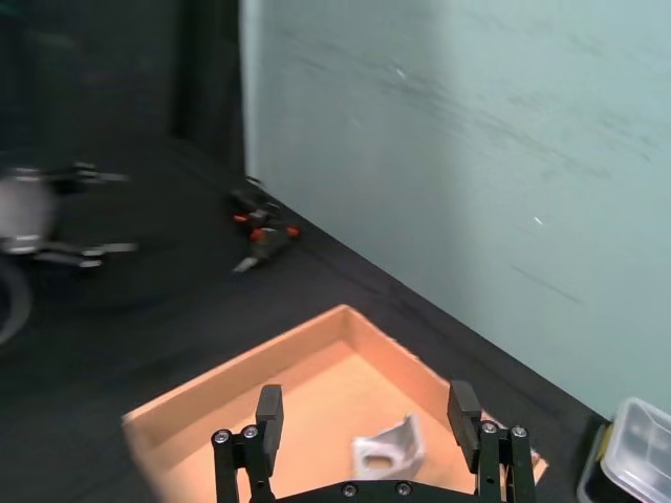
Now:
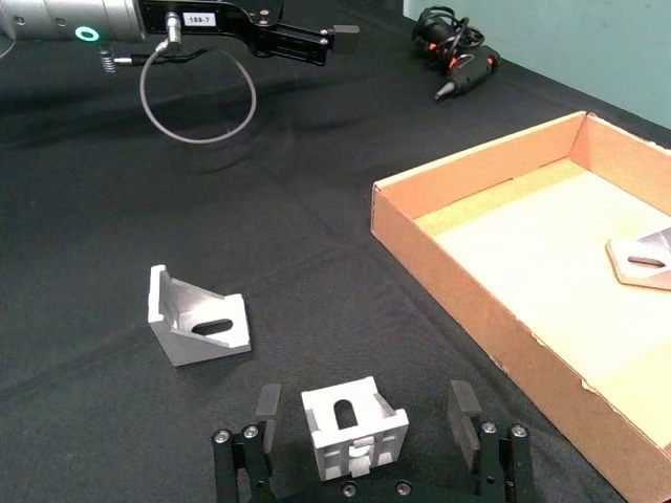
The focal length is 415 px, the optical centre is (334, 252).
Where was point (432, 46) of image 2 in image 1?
[237, 218]
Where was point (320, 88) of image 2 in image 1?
[126, 258]
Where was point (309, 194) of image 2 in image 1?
[78, 405]
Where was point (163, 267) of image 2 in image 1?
out of view
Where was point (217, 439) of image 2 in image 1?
on the gripper
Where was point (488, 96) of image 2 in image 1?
[287, 267]
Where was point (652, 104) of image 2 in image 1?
[442, 247]
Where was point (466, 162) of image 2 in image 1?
[231, 371]
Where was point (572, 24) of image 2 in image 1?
[380, 177]
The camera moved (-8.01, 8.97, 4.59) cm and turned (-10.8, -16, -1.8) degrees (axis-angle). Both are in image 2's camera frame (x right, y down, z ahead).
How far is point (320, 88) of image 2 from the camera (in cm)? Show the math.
Same point in image 1: (126, 258)
Lens distortion: small
Without the rotation = (126, 258) rotated by (10.8, 16, 1.8) degrees = (255, 177)
Disparity in y = 177 - 88 = 89 px
Pixels from centre = 177 - 252 = -75 px
Depth = (focal length × move down - pixels from centre × move ahead) / disparity = (415 × 8.97 - (-75) × 4.59) / 89 = (3722.55 - (-344.25)) / 89 = 4066.8 / 89 = 45.7 cm
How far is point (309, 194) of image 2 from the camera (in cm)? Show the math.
Same point in image 1: (78, 405)
Lens distortion: small
Without the rotation = (78, 405) rotated by (10.8, 16, 1.8) degrees = (222, 303)
Disparity in y = 303 - 194 = 109 px
Pixels from centre = 303 - 252 = 51 px
Depth = (focal length × move down - pixels from centre × move ahead) / disparity = (415 × 8.97 - 51 × 4.59) / 109 = (3722.55 - 234.09) / 109 = 3488.46 / 109 = 32.0 cm
